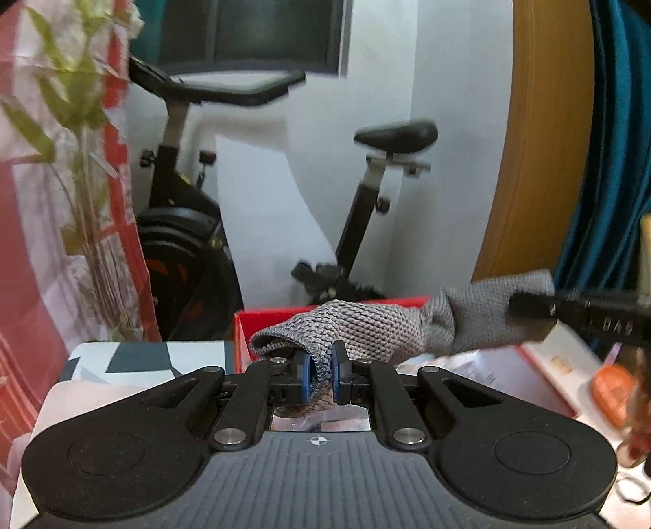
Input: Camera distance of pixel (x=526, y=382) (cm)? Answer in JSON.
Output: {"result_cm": 26}
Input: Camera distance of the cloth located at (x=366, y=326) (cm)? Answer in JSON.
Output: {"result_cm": 15}
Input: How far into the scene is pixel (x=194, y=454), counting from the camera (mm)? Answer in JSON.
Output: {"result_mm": 49}
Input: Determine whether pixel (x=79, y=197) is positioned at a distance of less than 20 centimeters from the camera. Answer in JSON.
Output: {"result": false}
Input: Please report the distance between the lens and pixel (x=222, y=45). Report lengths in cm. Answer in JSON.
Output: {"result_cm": 89}
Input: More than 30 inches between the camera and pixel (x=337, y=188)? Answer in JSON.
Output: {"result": true}
